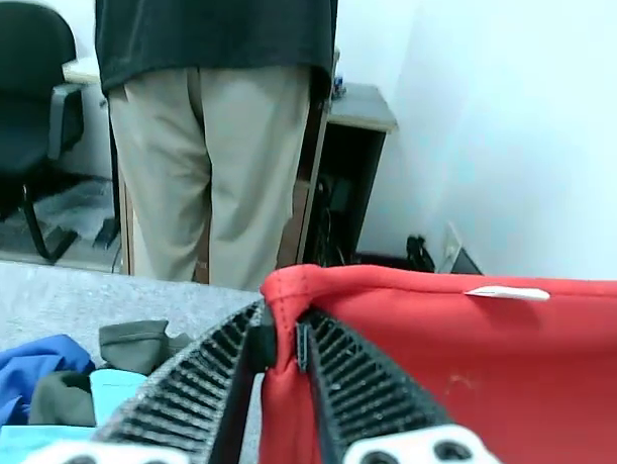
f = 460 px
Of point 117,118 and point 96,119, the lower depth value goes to point 117,118.
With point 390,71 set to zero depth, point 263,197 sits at -22.6in.
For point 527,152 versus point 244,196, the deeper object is point 527,152.
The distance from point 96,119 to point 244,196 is 43.3in.
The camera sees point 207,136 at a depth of 29.7in.
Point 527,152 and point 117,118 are 33.7in apart.
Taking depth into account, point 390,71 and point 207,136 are 32.1in apart.
